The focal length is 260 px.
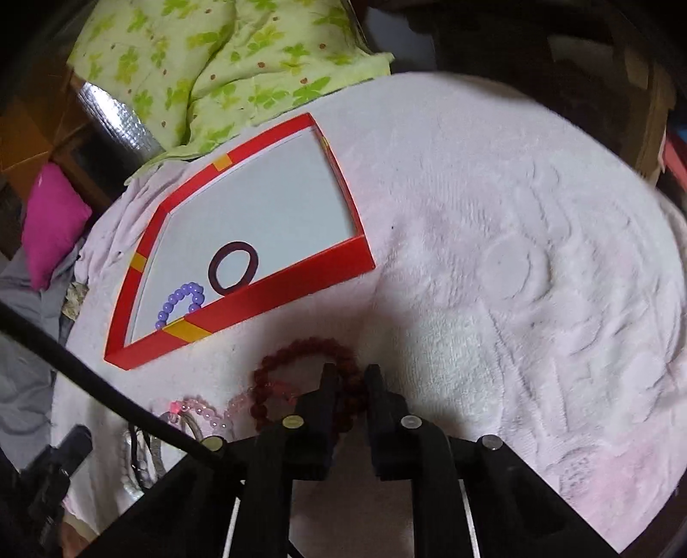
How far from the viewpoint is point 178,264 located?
9.22 inches

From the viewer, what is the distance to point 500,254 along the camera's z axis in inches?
5.37

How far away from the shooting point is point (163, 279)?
236 mm

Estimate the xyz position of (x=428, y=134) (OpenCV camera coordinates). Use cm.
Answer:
(8.2, -17.2, 22.1)

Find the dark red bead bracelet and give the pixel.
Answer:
[301, 350]

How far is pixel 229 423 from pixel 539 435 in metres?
0.166

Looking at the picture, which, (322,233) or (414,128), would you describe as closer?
(322,233)

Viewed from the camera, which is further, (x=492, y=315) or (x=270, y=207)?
(x=270, y=207)

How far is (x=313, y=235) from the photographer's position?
0.185m

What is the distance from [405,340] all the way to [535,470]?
0.096 meters

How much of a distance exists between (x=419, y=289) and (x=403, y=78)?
48.1 cm

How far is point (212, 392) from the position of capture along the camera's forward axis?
150 mm

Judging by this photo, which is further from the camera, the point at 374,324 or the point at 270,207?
the point at 270,207

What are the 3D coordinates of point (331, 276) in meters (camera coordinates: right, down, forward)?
(-0.010, -0.015, 0.155)

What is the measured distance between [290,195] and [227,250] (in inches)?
2.97

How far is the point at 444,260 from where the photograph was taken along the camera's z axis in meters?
0.148

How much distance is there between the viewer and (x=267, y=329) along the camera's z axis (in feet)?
0.528

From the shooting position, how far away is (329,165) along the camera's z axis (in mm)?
231
